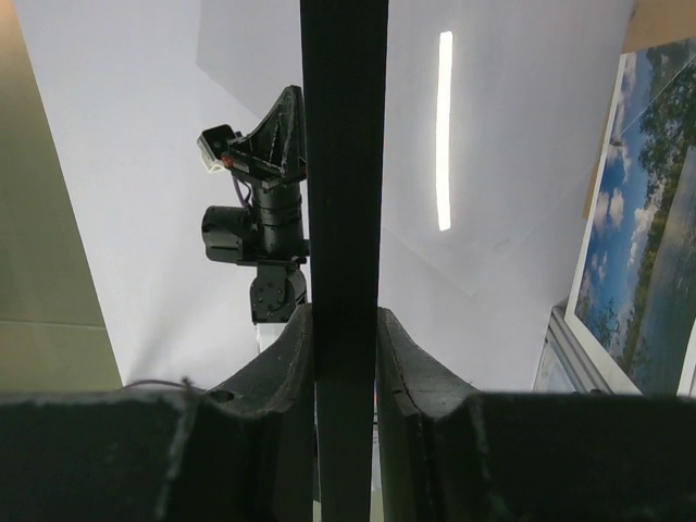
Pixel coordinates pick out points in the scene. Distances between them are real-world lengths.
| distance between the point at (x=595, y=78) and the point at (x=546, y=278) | 13.3 inches |
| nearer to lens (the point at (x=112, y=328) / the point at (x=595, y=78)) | The point at (x=595, y=78) |
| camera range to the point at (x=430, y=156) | 27.8 inches |
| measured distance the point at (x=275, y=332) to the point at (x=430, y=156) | 15.3 inches |
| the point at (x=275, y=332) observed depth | 20.8 inches |
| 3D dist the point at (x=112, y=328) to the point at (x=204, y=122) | 20.2 inches |
